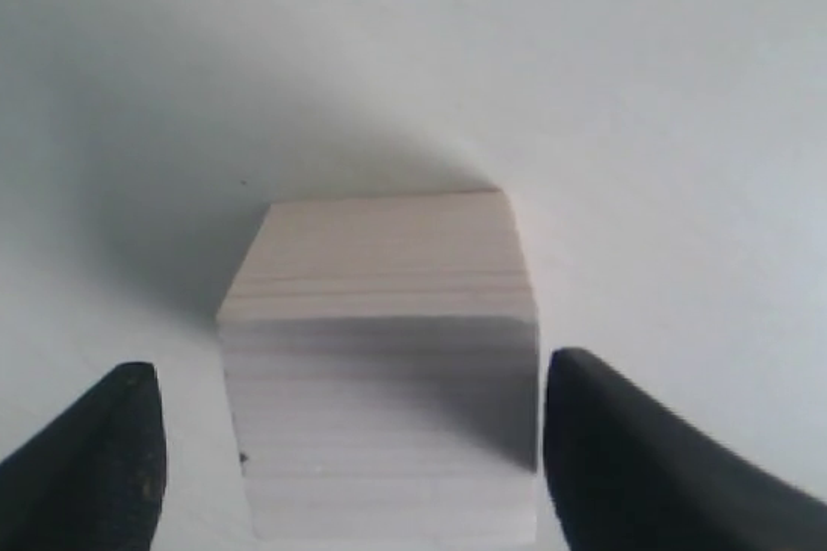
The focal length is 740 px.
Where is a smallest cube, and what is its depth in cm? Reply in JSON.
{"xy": [378, 320], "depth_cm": 10.7}
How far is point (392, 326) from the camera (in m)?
0.11
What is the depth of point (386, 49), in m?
0.14
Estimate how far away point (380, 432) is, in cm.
11.5
